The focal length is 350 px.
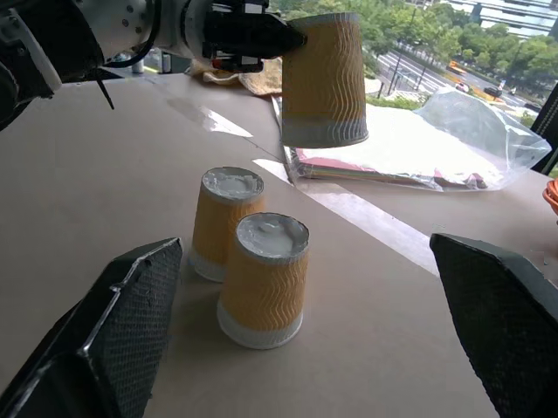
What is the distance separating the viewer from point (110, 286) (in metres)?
0.068

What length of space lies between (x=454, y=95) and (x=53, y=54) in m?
0.582

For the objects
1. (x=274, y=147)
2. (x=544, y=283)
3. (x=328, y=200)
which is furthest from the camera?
(x=274, y=147)

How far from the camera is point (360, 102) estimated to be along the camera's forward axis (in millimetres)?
288

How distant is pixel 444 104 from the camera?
60.3 cm

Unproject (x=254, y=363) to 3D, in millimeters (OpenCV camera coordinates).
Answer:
(-18, 111, 245)

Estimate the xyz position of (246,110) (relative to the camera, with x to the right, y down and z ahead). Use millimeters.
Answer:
(-61, -187, 651)

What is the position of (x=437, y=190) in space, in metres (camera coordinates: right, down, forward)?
(0.235, -0.027, 0.509)

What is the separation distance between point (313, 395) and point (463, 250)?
18.9 cm

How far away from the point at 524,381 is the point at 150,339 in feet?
0.250

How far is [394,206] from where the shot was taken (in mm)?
449

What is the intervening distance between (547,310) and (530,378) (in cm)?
1.4

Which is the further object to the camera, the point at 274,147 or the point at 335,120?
the point at 274,147

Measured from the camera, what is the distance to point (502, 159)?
54.6cm

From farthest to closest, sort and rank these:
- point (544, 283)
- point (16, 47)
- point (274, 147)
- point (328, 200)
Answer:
point (274, 147) → point (328, 200) → point (16, 47) → point (544, 283)

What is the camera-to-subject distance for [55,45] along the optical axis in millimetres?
247

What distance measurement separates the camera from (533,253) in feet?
1.338

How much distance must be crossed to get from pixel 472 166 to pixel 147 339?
1.979 ft

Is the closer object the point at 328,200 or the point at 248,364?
the point at 248,364

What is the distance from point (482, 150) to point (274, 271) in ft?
1.598

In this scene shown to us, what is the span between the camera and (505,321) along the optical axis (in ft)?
0.229

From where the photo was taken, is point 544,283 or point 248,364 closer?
point 544,283

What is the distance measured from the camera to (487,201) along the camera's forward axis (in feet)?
1.671
